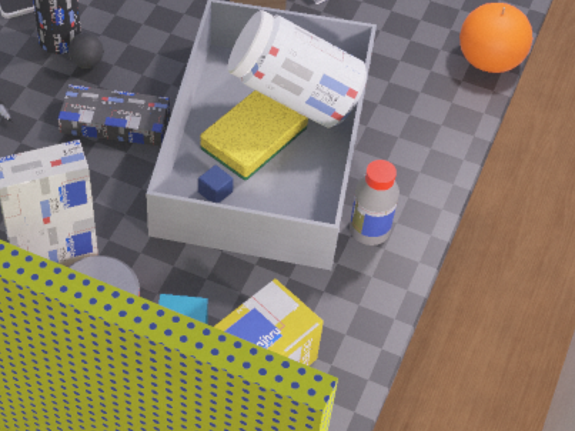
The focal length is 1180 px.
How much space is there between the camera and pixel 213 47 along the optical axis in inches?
57.00

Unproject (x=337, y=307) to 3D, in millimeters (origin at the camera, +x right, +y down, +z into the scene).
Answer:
(51, 95, 1239)

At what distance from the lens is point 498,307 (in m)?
2.352

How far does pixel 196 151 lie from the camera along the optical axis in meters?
1.347

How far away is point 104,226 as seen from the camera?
128.1cm

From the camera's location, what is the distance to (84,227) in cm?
118.8

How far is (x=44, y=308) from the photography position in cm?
60.6

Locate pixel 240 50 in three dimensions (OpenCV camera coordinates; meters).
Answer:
(-0.052, -0.182, 1.302)

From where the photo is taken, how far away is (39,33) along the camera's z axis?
4.632ft

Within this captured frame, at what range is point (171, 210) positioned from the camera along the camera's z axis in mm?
1232

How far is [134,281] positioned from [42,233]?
0.107 meters

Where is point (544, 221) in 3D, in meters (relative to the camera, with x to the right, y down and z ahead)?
(0.523, 0.012, 2.485)

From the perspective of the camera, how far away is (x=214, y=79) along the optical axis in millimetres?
1417
